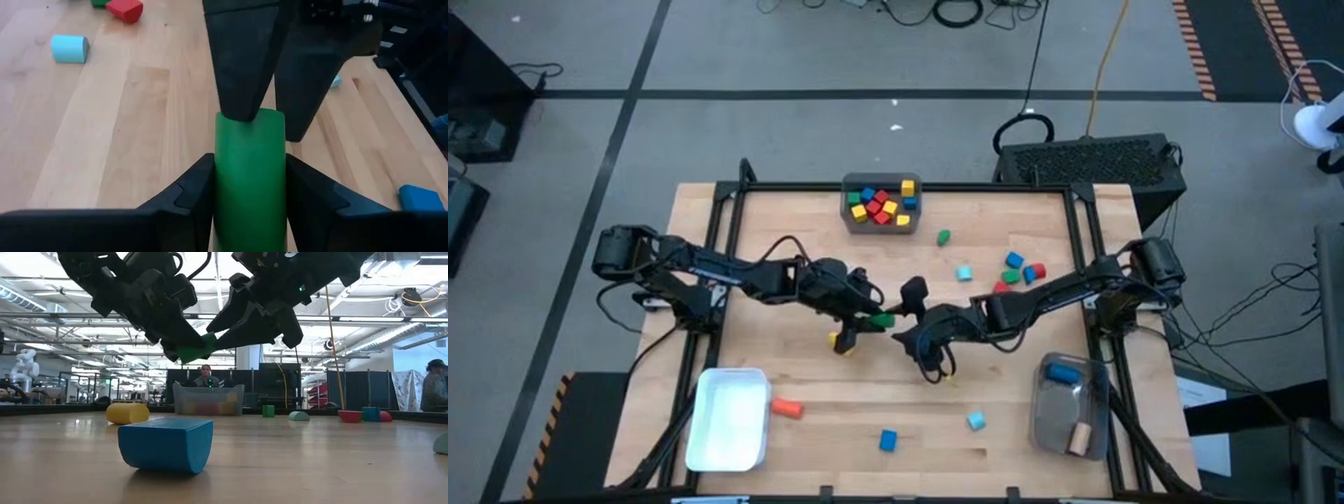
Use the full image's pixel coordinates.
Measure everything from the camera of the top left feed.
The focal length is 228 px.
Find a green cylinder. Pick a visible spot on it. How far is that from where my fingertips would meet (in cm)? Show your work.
Where the fingertips would meet: at (246, 167), depth ≈ 11.0 cm
Green cylinder: at (250, 174), depth ≈ 8.2 cm
Forward = object depth - fingertip depth = 8.2 - 11.0 = -2.8 cm
Right of the fingertips ≈ -0.1 cm
Down from the fingertips ≈ -0.2 cm
Total distance = √(forward² + right² + down²) = √((-2.8)² + (-0.1)² + (-0.2)²) = 2.8 cm
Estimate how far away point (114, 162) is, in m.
0.201
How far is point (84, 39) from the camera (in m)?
0.255
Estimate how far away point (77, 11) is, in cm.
30.2
